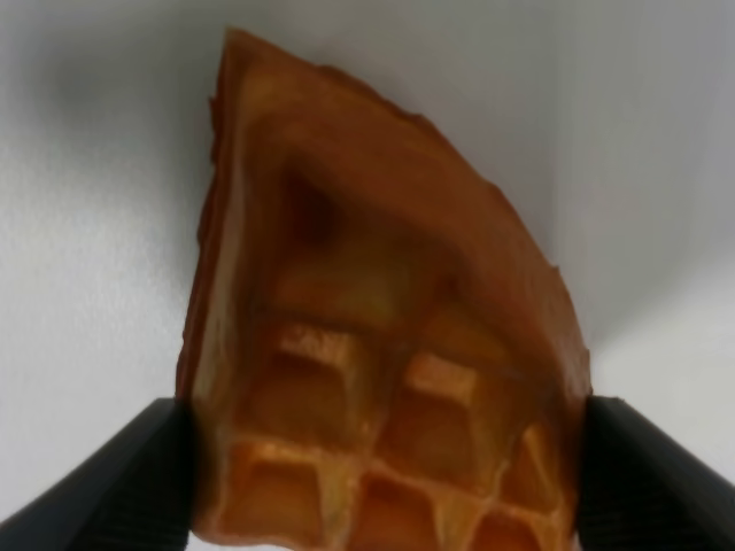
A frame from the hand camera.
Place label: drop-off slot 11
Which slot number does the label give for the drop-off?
Slot 11

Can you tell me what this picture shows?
A golden-brown piece of waffle sits between two dark gripper fingers in front of a plain pale grey-white background.

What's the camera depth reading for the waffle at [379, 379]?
0.095 meters

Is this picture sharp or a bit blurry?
A bit blurry

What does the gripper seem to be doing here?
It seems to be grasping a piece of waffle.

